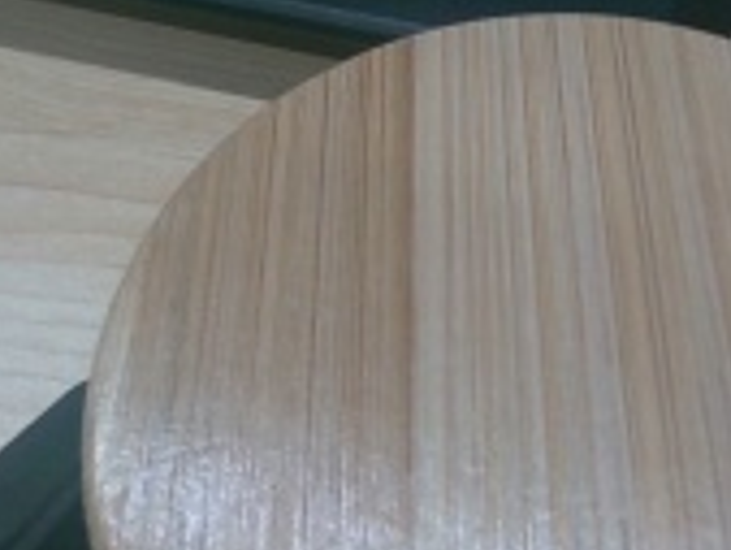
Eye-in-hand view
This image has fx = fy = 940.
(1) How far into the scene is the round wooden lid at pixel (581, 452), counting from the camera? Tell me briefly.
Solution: Maybe 5.1 centimeters.
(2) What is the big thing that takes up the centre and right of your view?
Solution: It's a round piece of wood with a striped grain, possibly a lid or a board.
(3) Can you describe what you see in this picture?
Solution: A round, striped wooden disc with a glossy sheen fills much of a slightly blurry close-up, with a paler wood-grain surface and some dark shapes behind it.
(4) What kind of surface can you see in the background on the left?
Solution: A pale wood-grain surface
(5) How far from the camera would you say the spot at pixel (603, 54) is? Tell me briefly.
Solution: 6.8 centimeters, roughly.
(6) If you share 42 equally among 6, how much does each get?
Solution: Each gets 7.
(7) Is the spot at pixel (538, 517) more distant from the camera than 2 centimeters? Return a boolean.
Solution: True
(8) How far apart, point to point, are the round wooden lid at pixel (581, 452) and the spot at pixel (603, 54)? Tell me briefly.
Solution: My estimate is 3.1 centimeters.
